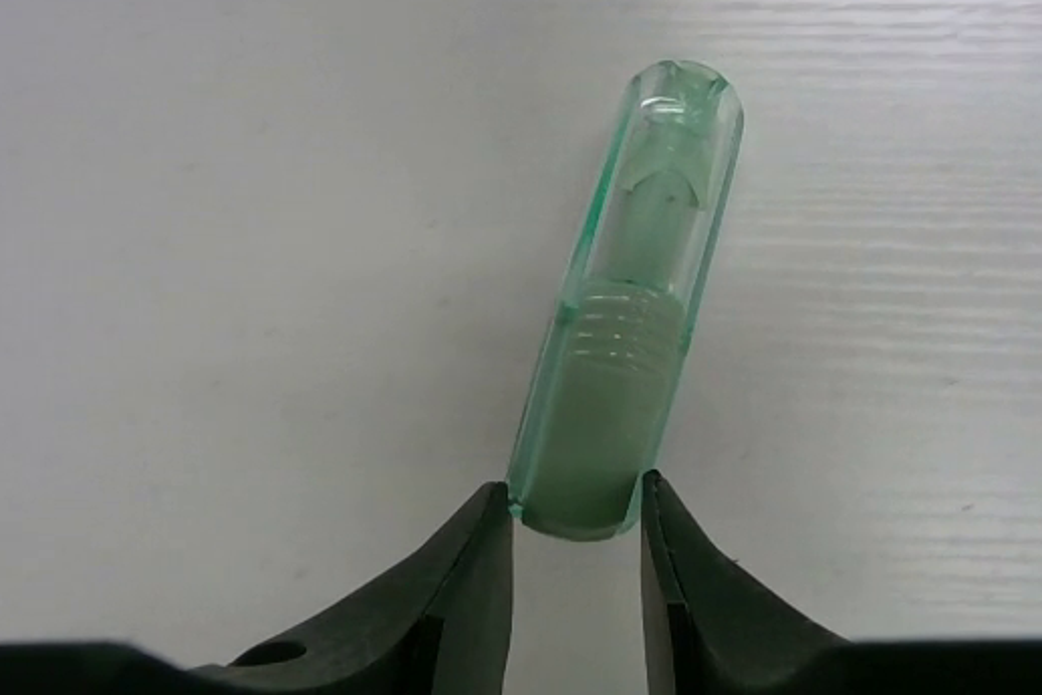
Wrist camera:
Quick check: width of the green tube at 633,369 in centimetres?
Around 2.5 cm.

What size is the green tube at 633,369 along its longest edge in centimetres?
Around 8.5 cm.

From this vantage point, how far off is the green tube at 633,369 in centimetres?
Around 13.9 cm.

